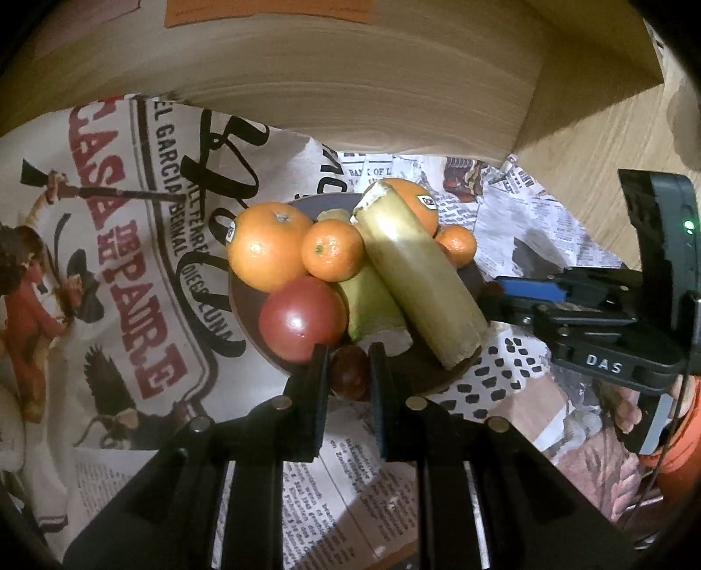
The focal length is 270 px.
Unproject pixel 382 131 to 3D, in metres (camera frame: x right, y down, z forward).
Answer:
(0.041, -0.190, 0.299)

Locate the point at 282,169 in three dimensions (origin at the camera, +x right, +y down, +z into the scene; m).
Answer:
(-0.066, -0.110, 0.241)

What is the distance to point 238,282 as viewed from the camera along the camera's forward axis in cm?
16.5

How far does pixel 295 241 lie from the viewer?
15.7 cm

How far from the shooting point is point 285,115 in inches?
9.65

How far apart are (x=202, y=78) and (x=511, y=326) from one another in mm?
369

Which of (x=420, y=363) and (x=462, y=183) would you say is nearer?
(x=420, y=363)

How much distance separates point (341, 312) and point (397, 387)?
0.194ft

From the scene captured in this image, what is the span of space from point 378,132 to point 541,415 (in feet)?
1.120

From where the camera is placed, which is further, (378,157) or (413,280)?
(378,157)

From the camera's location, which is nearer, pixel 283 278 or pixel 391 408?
pixel 391 408

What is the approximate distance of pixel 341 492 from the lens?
0.355 feet

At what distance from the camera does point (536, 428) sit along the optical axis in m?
0.135

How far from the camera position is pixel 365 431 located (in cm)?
13.5

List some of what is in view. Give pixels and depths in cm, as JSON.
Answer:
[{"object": "wooden wall", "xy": [351, 79], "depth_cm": 23.5}, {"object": "dark plate", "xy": [239, 303], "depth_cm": 15.5}, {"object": "small dark red fruit", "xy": [348, 373], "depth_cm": 11.0}]

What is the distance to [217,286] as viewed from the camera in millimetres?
182

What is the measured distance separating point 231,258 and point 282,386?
0.081 metres

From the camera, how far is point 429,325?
139 mm
